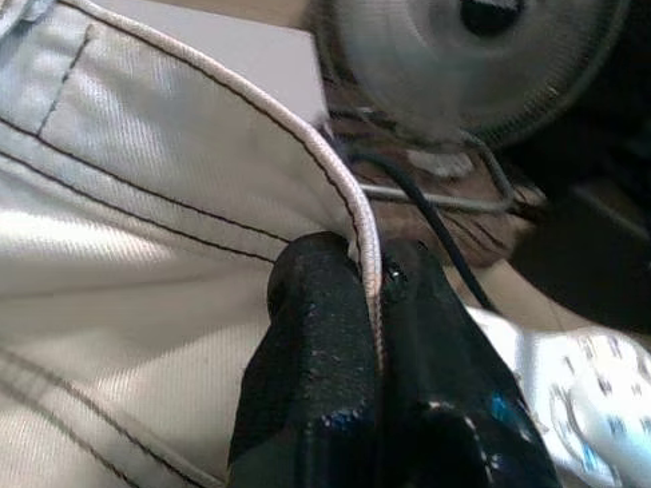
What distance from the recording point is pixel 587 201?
97.1 cm

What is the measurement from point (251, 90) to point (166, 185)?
0.027m

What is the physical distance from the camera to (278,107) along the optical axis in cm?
8.7

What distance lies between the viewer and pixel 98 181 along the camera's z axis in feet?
0.348

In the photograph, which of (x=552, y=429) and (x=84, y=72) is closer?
(x=84, y=72)

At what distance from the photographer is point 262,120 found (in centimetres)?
9.0

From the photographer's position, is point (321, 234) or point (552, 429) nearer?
point (321, 234)

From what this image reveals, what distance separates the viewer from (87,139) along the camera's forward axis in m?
0.104

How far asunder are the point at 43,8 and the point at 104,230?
45mm

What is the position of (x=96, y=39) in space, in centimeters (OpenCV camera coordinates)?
(-4.3, -3.9, 10.0)

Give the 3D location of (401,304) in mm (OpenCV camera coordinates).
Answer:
(10, 8, 73)

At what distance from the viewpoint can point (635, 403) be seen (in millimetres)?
214

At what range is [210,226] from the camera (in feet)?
0.340

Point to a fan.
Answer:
(484, 6)

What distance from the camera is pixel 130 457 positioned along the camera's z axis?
0.360 ft

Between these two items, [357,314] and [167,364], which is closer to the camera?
[357,314]

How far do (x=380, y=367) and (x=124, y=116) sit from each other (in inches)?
2.71

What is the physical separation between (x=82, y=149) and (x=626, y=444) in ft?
0.699
